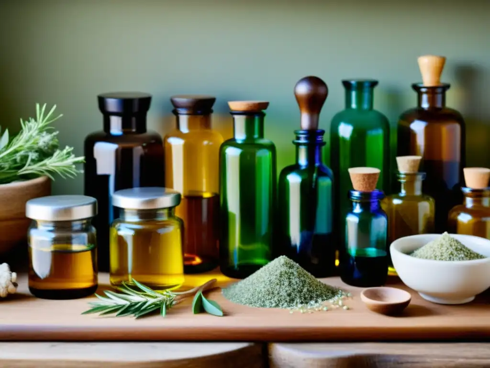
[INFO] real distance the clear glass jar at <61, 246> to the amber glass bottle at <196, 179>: 5.6 inches.
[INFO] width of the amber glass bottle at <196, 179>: 1.7 inches.
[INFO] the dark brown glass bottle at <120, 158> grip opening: 2.6 inches.
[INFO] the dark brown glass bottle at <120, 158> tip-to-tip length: 5.8 inches.
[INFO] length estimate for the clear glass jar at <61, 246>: 3.0 inches.
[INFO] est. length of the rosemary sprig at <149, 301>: 3.7 inches.
